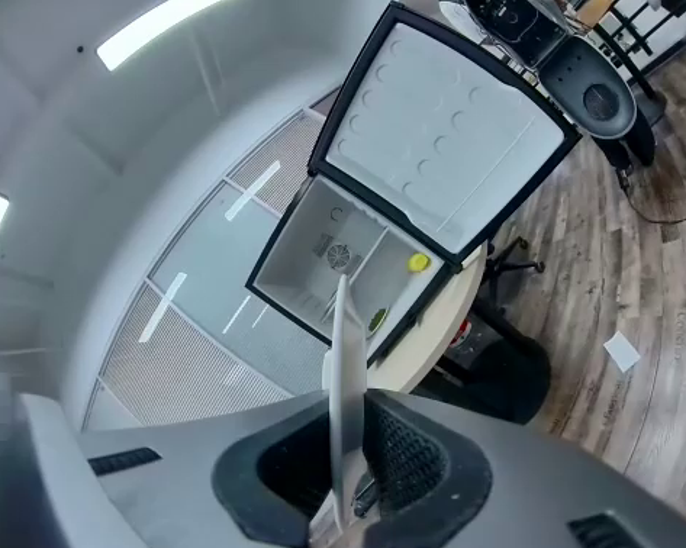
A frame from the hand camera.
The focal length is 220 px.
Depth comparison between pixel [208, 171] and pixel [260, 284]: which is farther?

pixel [208, 171]

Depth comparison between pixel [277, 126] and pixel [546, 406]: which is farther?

pixel [277, 126]

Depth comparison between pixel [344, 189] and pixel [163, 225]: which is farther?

pixel [163, 225]

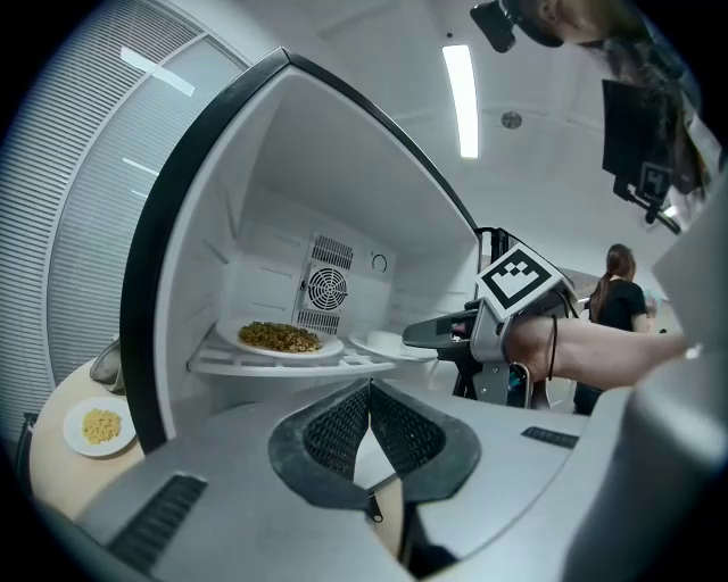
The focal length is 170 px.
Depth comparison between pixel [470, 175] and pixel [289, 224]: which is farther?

pixel [470, 175]

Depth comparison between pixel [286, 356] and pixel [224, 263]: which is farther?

pixel [224, 263]

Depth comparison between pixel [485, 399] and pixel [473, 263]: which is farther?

pixel [473, 263]

